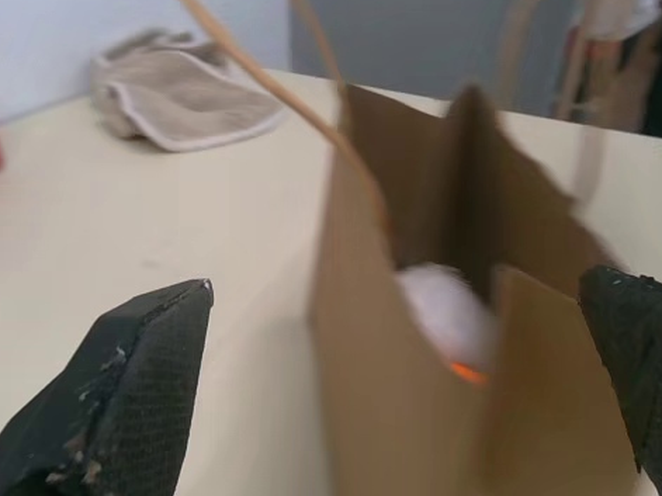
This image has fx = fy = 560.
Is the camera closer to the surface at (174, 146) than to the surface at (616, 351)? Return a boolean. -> false
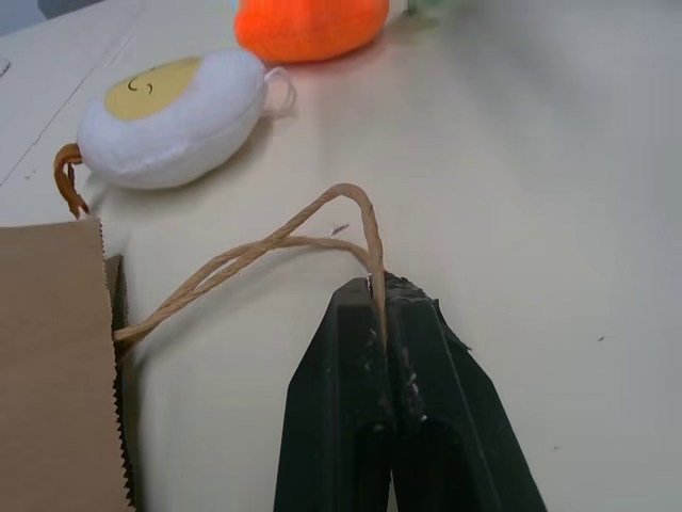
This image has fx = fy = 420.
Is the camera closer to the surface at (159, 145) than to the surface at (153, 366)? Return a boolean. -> false
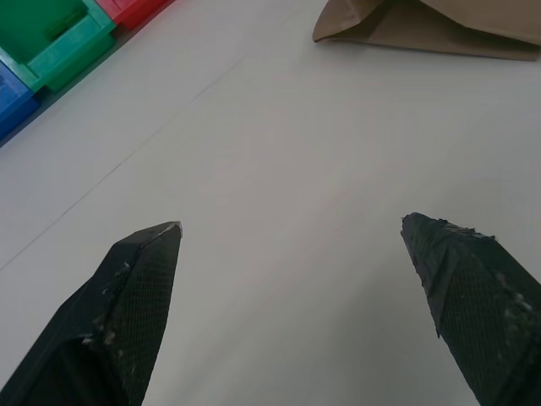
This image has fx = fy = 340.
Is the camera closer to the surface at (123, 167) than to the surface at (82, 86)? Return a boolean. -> true
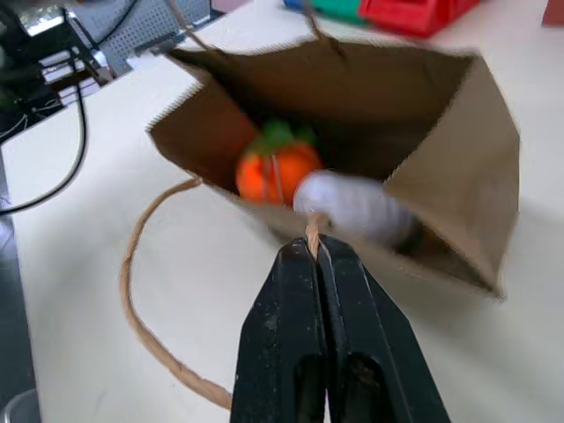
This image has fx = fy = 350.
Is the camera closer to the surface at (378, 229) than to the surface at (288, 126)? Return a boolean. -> true
